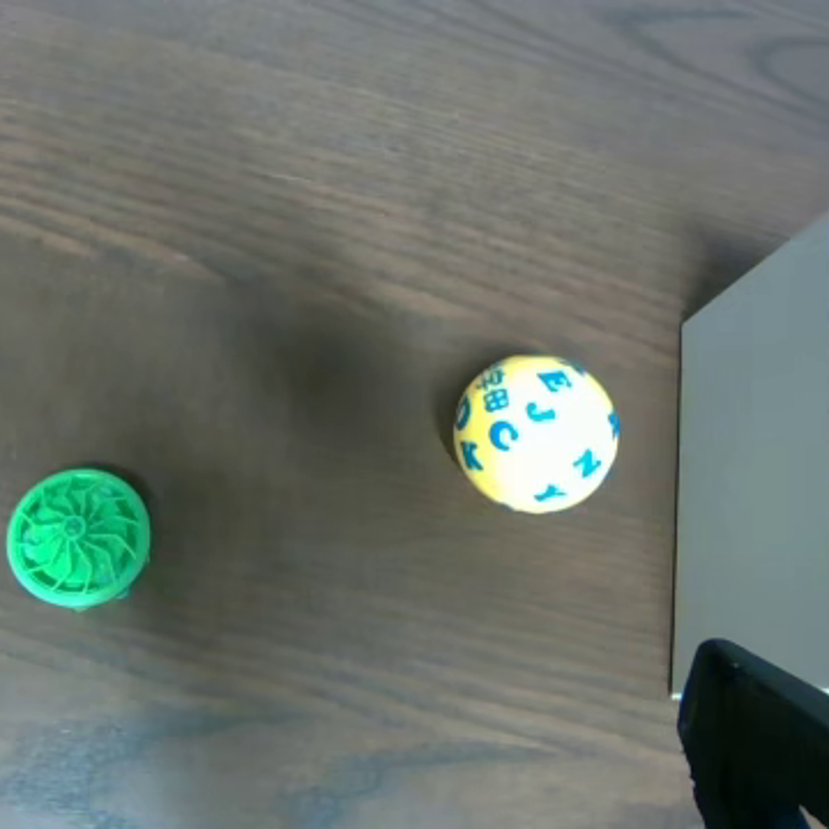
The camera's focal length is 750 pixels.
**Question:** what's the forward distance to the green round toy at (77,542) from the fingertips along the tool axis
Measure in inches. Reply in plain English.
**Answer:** The forward offset of the green round toy at (77,542) from the gripper's fingertips along the tool axis is 6.2 inches.

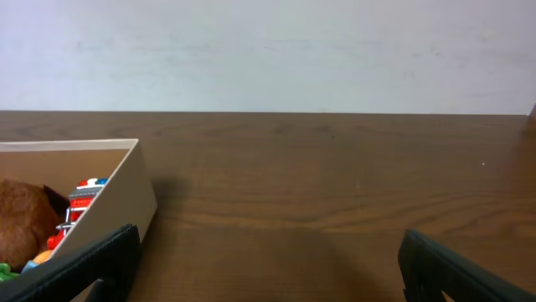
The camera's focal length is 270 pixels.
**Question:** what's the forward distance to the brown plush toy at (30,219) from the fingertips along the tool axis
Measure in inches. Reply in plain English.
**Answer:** The forward offset of the brown plush toy at (30,219) from the gripper's fingertips along the tool axis is 5.1 inches.

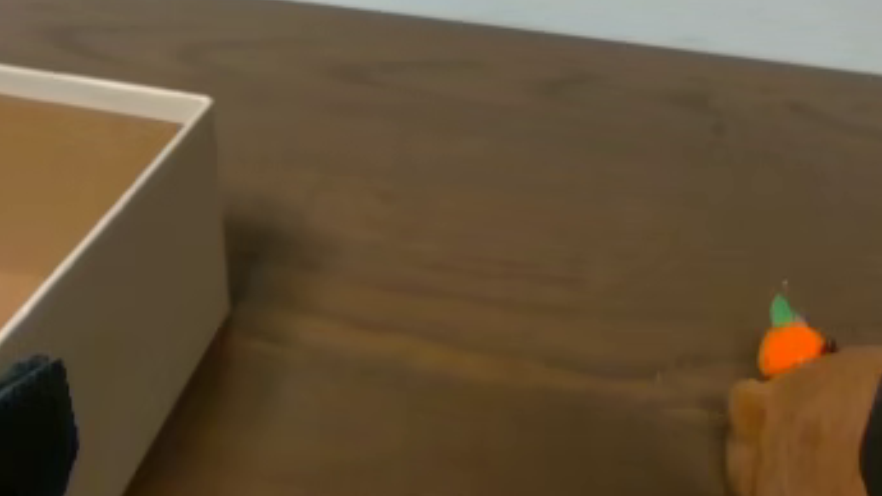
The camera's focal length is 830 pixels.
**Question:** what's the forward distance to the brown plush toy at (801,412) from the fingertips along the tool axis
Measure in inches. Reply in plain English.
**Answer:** The forward offset of the brown plush toy at (801,412) from the gripper's fingertips along the tool axis is 4.4 inches.

